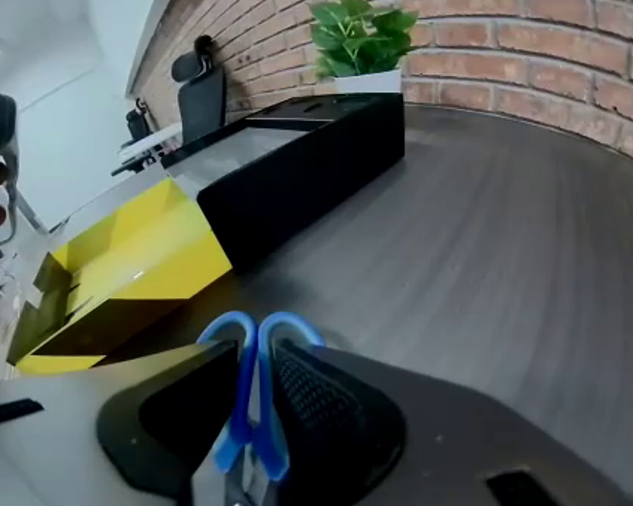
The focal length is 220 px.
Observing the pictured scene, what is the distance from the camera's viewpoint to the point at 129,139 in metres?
2.557

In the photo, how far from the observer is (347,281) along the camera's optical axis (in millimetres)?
156

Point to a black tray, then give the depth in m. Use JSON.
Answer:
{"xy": [300, 163], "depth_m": 0.164}

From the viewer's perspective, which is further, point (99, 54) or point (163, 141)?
point (99, 54)

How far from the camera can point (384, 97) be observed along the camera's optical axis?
205mm

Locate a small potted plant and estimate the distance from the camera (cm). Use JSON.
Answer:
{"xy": [362, 42], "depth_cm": 22.4}

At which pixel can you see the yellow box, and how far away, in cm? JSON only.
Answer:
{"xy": [129, 261], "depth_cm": 19.3}

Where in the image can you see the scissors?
(250, 421)

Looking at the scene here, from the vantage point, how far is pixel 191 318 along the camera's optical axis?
5.66 inches

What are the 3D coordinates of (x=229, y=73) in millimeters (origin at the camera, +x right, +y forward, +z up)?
(-326, 723, 756)

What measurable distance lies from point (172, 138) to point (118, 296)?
4.452ft

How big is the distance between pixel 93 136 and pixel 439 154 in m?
4.340

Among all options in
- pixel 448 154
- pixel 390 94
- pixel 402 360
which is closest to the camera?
pixel 402 360

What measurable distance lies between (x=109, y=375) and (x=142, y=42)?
1889mm

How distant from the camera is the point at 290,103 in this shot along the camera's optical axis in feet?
0.928

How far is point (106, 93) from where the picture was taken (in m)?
1.955

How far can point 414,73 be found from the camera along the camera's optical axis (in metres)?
0.383

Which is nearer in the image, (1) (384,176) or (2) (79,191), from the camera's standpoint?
(1) (384,176)

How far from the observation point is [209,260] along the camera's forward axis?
0.156 m

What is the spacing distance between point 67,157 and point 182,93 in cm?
338.0

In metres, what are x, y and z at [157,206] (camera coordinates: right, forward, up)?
(-0.207, 0.243, 0.059)
